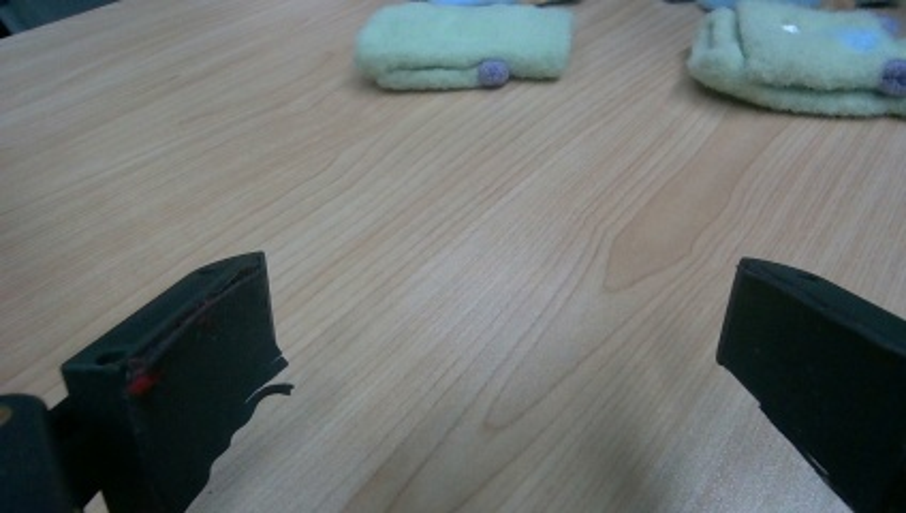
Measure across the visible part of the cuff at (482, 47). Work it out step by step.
Real size ≈ 10.8 cm
Endpoints: (355, 47), (569, 47)
Apparent size = 569 − 355 = 214 px
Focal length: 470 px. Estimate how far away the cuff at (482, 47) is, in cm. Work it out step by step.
Depth = focal length × real size ÷ apparent size = 470 × 10.8 ÷ 214 = 23.7 cm
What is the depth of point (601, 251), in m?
0.158
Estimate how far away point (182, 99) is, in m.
0.260
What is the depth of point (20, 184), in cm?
21.5
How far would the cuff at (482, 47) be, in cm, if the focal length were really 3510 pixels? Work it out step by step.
Depth = focal length × real size ÷ apparent size = 3510 × 10.8 ÷ 214 = 177.1 cm
